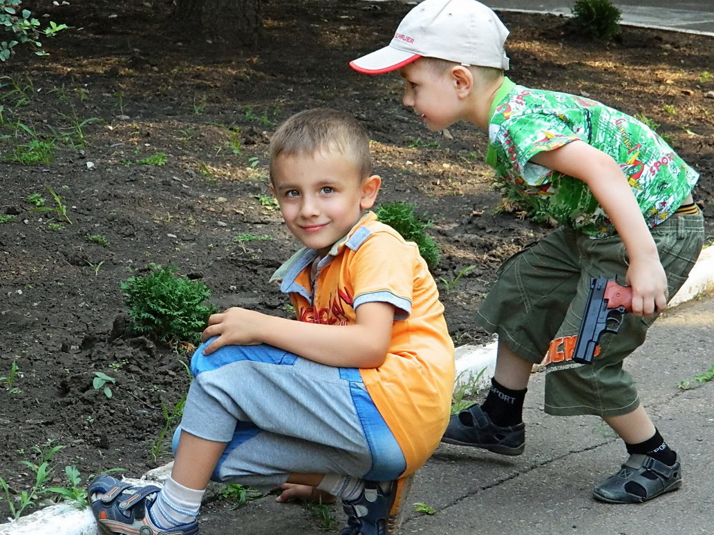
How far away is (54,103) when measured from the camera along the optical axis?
638 centimetres

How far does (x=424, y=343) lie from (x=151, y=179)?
308 centimetres

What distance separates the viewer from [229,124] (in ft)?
20.6

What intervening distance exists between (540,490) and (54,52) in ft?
20.6

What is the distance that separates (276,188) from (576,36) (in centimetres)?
836

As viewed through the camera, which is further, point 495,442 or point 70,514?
point 495,442

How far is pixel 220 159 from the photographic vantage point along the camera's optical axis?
571cm

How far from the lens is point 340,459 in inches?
98.7

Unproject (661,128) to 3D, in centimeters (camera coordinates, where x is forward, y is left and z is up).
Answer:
(698, -228, 104)

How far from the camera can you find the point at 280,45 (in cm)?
882

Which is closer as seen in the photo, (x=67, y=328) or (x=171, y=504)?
(x=171, y=504)

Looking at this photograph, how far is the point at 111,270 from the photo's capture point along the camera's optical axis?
13.9 ft

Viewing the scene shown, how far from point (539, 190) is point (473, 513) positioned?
104cm

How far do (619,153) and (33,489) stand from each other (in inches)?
79.5

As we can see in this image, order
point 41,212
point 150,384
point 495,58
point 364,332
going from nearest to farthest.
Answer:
point 364,332, point 495,58, point 150,384, point 41,212

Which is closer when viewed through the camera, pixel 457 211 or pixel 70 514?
pixel 70 514

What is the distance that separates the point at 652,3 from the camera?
45.5 ft

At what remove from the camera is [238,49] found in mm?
8422

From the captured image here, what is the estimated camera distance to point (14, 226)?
4.52 m

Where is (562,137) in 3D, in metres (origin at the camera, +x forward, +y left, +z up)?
(2.64, -0.58, 0.37)

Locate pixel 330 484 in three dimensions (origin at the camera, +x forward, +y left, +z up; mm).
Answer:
(2592, 75, -603)

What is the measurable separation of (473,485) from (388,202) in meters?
2.54

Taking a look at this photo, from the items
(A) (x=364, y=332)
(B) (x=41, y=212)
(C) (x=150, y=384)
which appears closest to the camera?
(A) (x=364, y=332)
